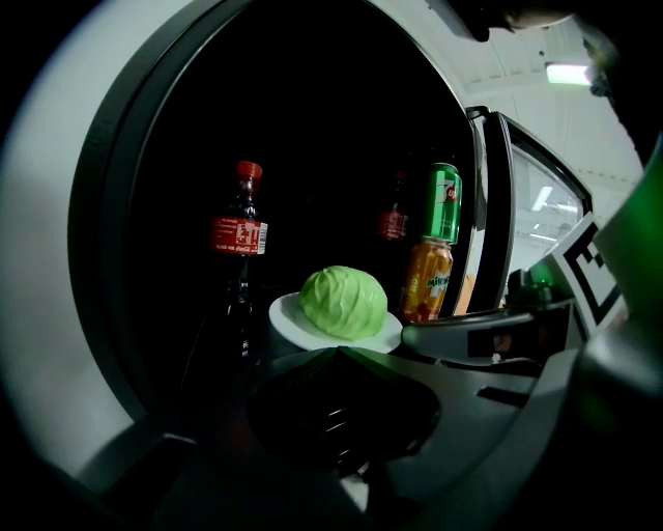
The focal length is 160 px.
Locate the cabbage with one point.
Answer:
[343, 300]

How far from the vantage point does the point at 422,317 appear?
0.189m

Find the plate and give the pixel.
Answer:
[284,315]

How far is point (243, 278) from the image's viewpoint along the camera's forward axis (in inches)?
5.11

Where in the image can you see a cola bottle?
(240, 232)

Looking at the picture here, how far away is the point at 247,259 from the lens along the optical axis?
127 mm
